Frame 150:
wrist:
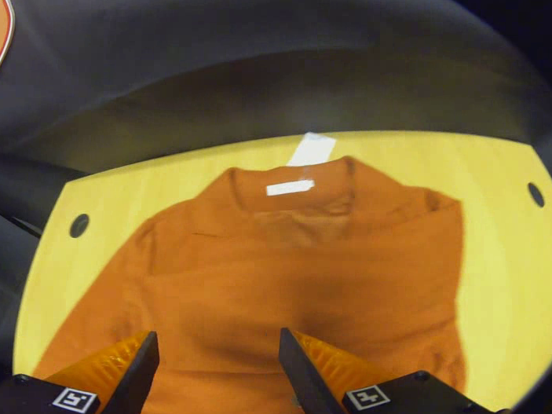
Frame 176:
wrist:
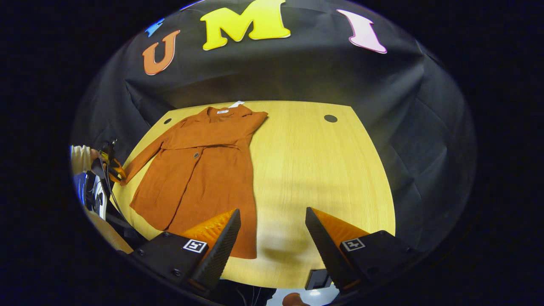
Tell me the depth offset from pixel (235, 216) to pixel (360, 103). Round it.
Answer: 41 cm
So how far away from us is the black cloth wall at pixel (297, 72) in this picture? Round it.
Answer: 45 cm
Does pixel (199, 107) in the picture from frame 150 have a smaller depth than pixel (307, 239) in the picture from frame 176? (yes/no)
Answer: No
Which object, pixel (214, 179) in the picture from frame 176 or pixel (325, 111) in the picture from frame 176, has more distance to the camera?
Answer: Pixel (325, 111) in the picture from frame 176
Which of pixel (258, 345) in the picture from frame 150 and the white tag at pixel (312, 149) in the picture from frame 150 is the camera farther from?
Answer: The white tag at pixel (312, 149) in the picture from frame 150
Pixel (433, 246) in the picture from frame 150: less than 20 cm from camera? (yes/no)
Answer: No
